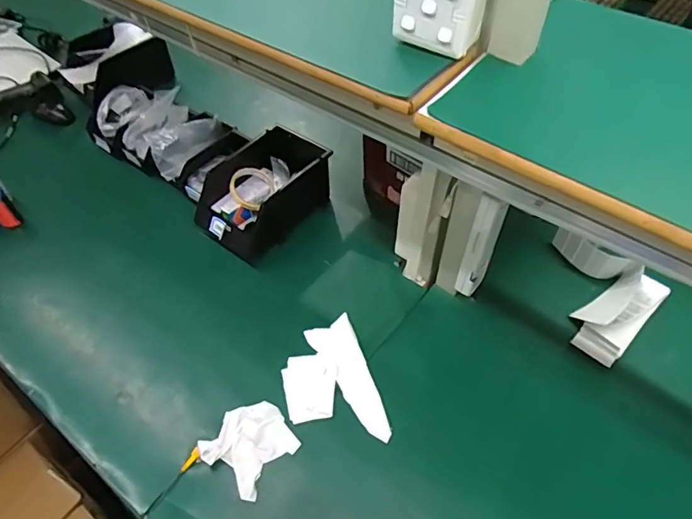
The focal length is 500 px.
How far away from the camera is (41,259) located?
4.215ft

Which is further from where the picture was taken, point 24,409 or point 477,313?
point 24,409

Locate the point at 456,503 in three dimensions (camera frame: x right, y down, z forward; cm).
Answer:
(16.0, 35.3, 70.1)

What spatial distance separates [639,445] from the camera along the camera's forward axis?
70.0 centimetres

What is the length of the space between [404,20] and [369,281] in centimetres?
48.6

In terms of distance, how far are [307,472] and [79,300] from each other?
0.93 metres

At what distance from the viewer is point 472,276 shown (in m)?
0.82

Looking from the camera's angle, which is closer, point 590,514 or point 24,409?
point 590,514

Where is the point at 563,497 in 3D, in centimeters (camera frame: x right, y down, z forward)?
(30.7, 33.7, 69.0)

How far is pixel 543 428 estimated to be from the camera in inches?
29.08

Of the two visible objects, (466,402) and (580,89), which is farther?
(466,402)

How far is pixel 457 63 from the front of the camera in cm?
54.5

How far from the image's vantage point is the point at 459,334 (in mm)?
839

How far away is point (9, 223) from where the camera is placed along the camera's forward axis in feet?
3.47

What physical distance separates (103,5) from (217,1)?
0.791 ft

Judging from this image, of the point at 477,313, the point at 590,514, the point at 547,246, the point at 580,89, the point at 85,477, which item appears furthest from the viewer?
the point at 85,477

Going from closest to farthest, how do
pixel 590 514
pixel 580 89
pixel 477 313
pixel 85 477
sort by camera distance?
pixel 580 89 → pixel 590 514 → pixel 477 313 → pixel 85 477

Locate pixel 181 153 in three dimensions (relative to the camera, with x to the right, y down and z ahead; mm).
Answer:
(-361, -232, 1104)

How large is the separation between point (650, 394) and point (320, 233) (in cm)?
63.9

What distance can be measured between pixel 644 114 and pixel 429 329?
44.9 centimetres

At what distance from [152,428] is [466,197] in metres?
0.60

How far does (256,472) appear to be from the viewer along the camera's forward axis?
70.4 cm

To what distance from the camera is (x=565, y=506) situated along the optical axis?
68.4 centimetres
